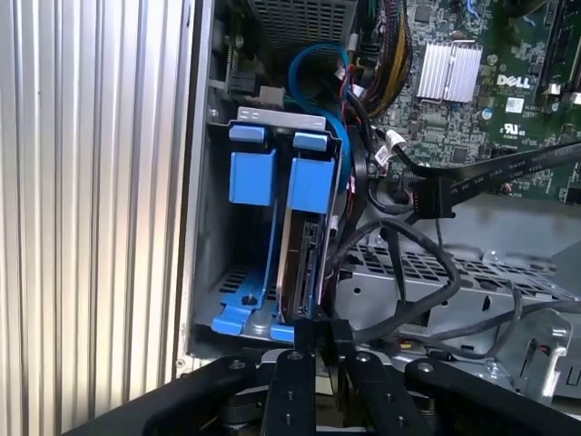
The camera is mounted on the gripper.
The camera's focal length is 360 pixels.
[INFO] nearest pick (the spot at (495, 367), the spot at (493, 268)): The spot at (495, 367)
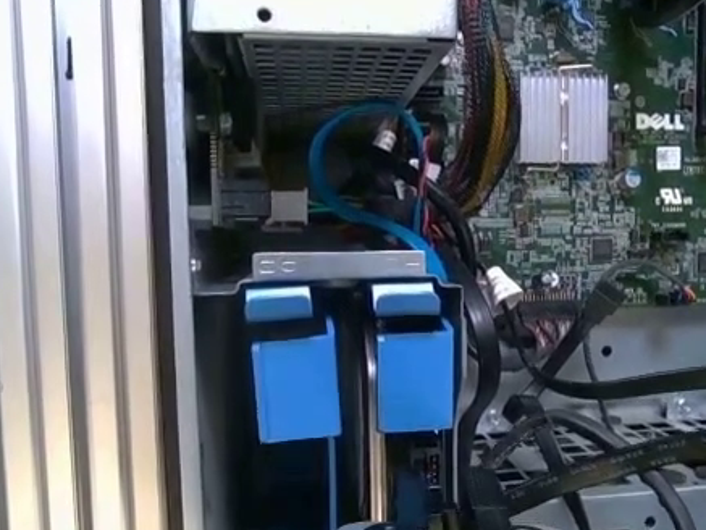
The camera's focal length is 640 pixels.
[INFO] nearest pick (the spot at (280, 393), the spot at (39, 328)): The spot at (280, 393)
